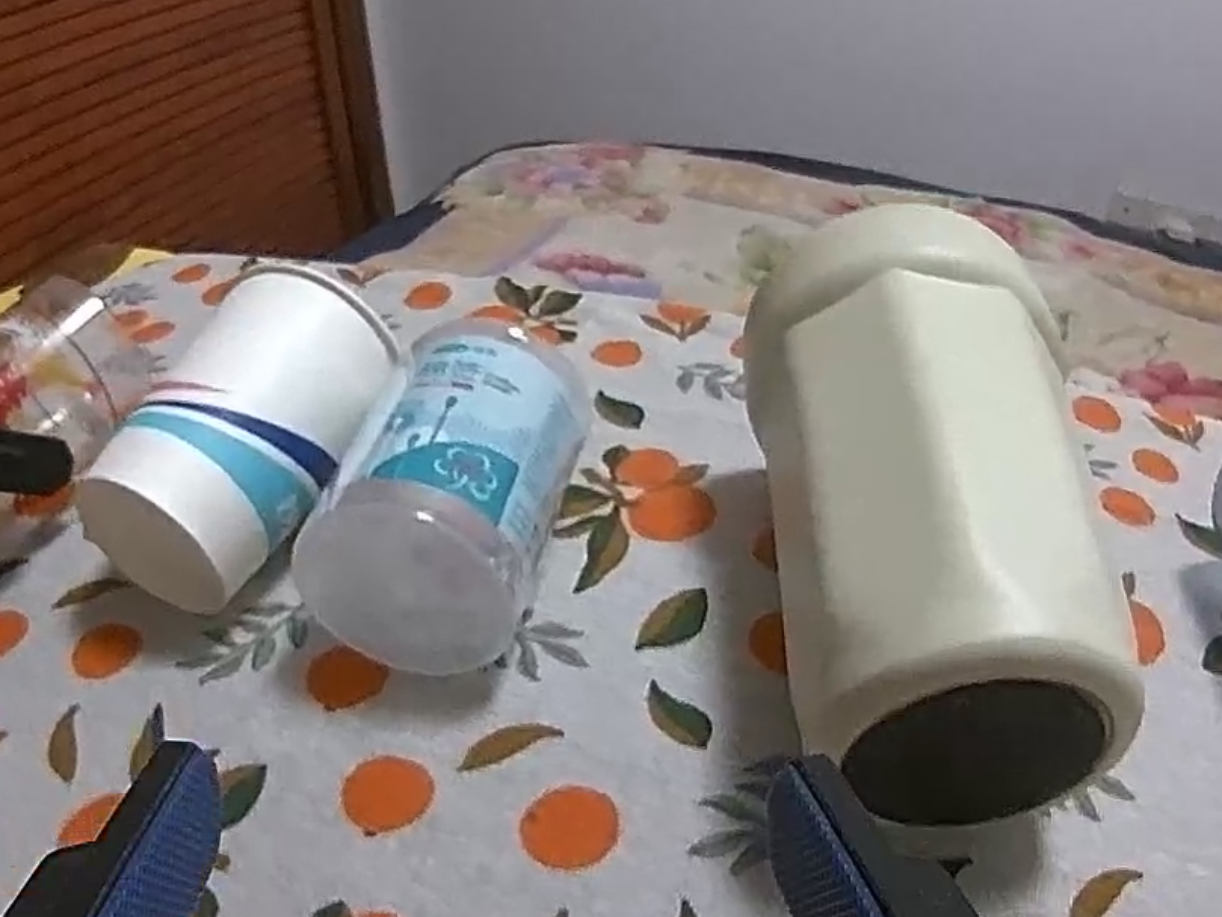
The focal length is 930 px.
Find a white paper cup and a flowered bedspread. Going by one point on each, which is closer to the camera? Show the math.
White paper cup: pixel (219, 463), depth ≈ 22.6 cm
Flowered bedspread: pixel (672, 224), depth ≈ 110.3 cm
Compare the depths: 22.6 < 110.3
Answer: white paper cup
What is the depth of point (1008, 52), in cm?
156.9
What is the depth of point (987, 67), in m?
1.610
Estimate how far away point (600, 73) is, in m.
2.001
